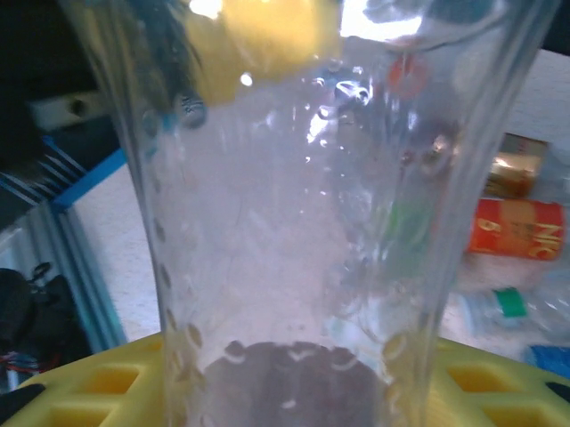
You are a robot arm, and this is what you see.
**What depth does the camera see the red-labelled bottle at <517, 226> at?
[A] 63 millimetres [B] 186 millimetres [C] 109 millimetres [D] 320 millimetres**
D

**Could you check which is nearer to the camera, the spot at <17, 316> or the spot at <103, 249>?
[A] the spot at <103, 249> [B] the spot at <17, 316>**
B

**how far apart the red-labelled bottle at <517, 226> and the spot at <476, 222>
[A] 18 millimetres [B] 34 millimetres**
B

